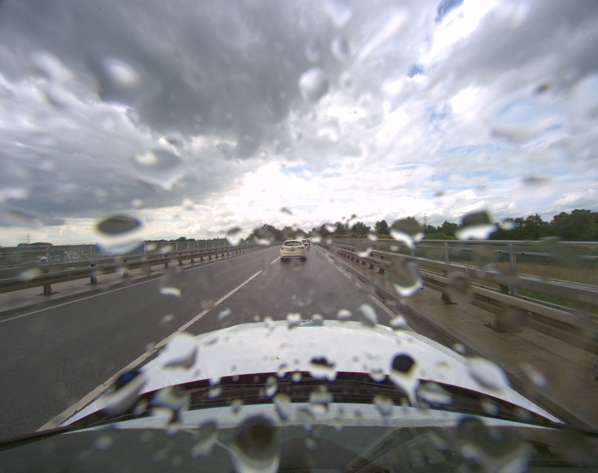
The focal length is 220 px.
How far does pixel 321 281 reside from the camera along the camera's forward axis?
776cm

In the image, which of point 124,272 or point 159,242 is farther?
point 159,242

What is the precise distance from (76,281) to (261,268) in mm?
6939

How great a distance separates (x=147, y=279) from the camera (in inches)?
343

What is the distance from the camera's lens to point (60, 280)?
6.32 metres

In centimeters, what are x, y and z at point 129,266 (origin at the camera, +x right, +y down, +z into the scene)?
(-690, 123, 886)

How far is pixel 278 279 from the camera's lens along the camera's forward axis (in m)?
8.40

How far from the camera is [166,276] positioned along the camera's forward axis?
31.1 feet

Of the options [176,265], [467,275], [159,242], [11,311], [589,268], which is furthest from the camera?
[589,268]

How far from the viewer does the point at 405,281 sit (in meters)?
6.80

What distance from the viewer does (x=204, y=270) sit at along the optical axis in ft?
35.9

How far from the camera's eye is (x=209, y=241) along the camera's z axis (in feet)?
78.9

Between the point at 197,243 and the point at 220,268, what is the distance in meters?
11.7

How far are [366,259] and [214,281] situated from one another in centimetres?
623

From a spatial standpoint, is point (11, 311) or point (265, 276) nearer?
point (11, 311)

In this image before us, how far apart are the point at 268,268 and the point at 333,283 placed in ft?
16.6

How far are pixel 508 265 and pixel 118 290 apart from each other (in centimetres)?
1010

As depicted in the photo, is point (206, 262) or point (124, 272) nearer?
point (124, 272)

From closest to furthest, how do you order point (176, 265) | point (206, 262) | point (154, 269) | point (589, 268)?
point (154, 269), point (176, 265), point (206, 262), point (589, 268)

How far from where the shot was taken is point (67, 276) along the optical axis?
6570 mm

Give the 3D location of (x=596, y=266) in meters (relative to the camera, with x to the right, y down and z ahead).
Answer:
(90.22, 9.62, 68.79)

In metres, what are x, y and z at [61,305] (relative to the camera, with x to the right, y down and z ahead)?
(-5.76, 1.66, 5.35)

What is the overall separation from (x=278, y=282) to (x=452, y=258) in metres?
5.22
